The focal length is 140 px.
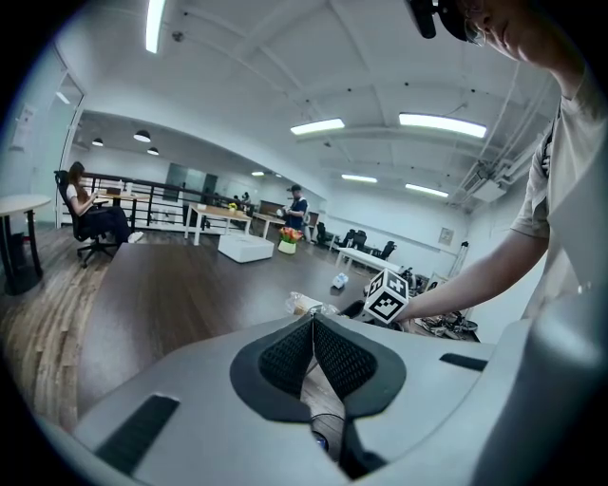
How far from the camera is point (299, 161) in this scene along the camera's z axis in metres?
4.619

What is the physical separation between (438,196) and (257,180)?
756.8 cm

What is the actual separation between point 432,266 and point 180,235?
7.464 meters

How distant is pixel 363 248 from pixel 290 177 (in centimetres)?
341.0

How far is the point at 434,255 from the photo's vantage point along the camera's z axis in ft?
13.899

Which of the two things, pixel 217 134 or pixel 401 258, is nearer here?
pixel 217 134

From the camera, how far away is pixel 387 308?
25.4 centimetres

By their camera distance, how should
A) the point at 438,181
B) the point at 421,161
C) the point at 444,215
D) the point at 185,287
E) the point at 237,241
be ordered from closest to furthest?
the point at 185,287 < the point at 237,241 < the point at 421,161 < the point at 438,181 < the point at 444,215

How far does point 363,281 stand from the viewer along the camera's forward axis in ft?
3.006

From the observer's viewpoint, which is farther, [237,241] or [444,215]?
[444,215]

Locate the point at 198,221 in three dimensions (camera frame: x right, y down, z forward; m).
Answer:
(-1.733, -0.359, 1.883)

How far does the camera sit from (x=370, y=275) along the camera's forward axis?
395.7cm

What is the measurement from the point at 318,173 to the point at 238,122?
3.479m

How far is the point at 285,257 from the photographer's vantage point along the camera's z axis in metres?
0.960

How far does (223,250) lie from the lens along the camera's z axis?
698 millimetres

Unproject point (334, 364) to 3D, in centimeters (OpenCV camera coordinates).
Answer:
(1.5, 7.6, 7.5)

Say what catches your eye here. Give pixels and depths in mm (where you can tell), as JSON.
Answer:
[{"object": "white box", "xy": [245, 250], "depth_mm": 666}, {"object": "clear bottle", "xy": [302, 303]}, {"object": "table", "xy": [172, 295]}]

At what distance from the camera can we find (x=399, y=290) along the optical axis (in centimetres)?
25.8
